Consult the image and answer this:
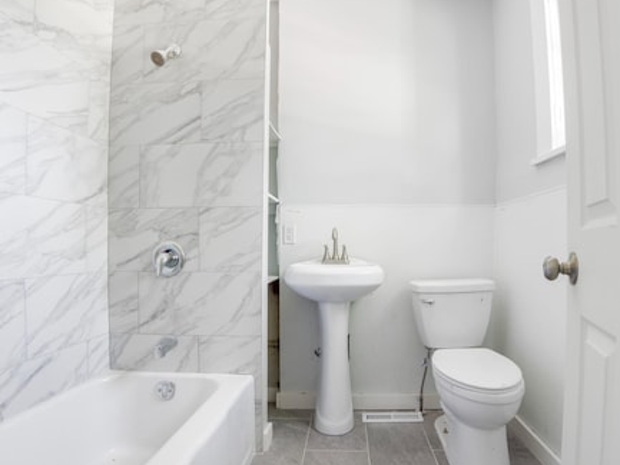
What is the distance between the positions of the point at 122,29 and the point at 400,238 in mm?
1708

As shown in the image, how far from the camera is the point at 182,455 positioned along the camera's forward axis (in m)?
0.89

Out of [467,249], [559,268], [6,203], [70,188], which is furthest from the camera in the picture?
[467,249]

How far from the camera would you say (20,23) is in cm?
120

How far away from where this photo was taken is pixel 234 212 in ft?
4.96

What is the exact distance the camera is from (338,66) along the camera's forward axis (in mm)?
1929

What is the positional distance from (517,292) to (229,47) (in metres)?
1.79

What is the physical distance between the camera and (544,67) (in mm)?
1419

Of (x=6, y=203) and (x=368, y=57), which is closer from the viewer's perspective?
(x=6, y=203)

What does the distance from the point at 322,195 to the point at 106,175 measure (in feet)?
3.45

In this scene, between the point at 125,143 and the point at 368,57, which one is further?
the point at 368,57

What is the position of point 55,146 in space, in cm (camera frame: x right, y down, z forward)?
(-95, -32, 132)

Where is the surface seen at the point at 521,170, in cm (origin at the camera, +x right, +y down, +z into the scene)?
(104, -30, 155)

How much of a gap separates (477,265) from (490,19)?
143 centimetres

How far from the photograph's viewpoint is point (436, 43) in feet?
6.17

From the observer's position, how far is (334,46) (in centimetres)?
193

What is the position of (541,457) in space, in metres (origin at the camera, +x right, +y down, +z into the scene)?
(0.99, 0.95, 1.31)

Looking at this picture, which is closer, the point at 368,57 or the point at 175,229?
the point at 175,229

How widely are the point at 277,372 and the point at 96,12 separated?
1972mm

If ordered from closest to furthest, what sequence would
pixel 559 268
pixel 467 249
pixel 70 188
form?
1. pixel 559 268
2. pixel 70 188
3. pixel 467 249

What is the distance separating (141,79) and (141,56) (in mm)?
106

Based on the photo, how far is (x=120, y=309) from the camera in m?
1.57

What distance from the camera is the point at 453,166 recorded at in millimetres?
1851
